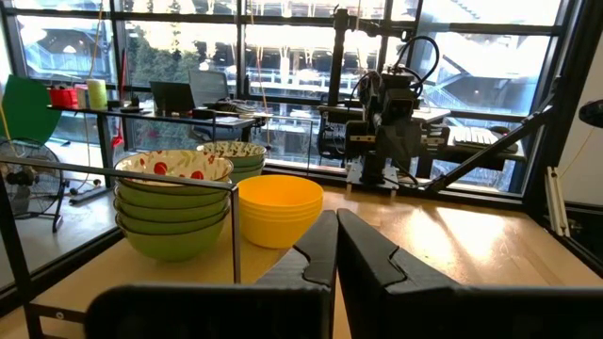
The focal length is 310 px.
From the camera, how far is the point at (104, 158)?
The depth of the point at (104, 158) is 2.65 m.

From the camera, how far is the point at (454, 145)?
The depth of the point at (454, 145) is 1.03 m.

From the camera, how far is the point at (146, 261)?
The depth of the point at (146, 261) is 0.36 m.

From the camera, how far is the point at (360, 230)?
The depth of the point at (360, 230) is 0.09 m.

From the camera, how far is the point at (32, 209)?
The depth of the point at (32, 209) is 2.07 m.

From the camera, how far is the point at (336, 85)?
The depth of the point at (336, 85) is 1.32 m.

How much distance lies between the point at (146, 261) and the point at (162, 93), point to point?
The 3D distance between the point at (146, 261) and the point at (162, 93) comes to 2.17 m.

